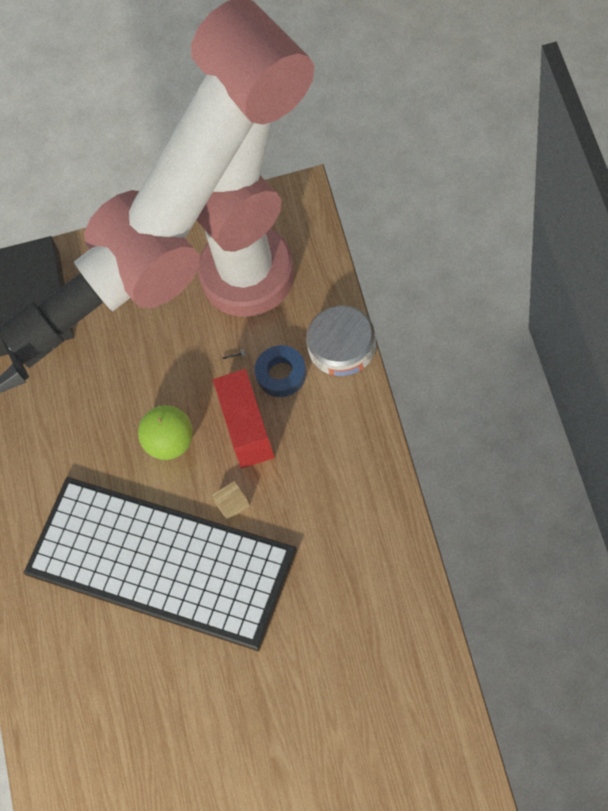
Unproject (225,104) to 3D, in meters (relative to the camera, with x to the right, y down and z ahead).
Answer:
(-0.084, -0.322, 1.647)

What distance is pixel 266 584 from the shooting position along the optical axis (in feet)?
5.874

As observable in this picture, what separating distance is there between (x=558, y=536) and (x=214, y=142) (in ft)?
3.532

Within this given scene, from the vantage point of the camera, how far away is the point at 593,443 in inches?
91.73

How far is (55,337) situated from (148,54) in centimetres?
137.8

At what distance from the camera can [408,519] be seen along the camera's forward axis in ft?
5.982

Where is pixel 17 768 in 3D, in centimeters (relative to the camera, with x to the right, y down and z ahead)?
(-32.4, 41.1, 174.7)

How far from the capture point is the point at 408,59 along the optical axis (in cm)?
291.0

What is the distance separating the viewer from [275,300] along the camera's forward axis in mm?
1948

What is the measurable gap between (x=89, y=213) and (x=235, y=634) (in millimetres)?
1275

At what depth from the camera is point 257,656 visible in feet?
5.814

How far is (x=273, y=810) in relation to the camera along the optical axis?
66.77 inches

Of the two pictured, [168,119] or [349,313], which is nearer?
[349,313]

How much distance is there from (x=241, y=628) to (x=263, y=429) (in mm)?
235

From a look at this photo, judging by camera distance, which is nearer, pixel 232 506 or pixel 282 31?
pixel 282 31

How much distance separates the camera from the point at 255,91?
1.613m

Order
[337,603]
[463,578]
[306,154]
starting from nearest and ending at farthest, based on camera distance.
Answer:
[337,603] → [463,578] → [306,154]
